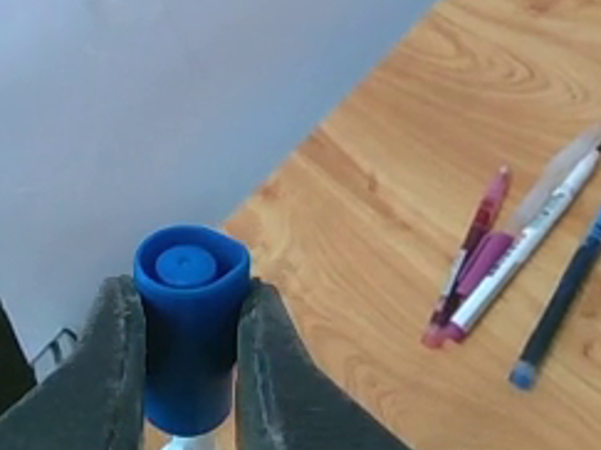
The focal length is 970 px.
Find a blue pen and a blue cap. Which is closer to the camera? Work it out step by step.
Blue pen: pixel (572, 280), depth ≈ 47.3 cm
Blue cap: pixel (194, 268), depth ≈ 13.6 cm
Depths: 13.6 < 47.3
Answer: blue cap
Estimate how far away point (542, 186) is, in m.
0.529
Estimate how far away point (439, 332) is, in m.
0.517
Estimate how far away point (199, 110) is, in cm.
78.4
